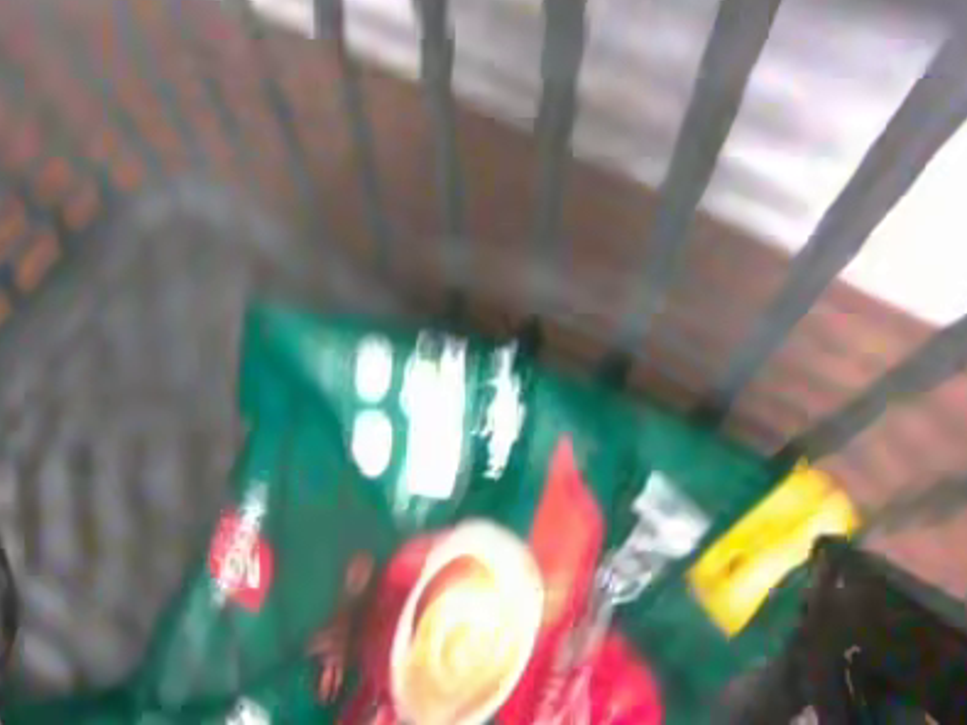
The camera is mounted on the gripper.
Along where the gripper points, the separation between its tips and the green Nescafe bag at (490, 562) is 12.1 centimeters.
With respect to the fingers, the green Nescafe bag at (490, 562) is located on the right.
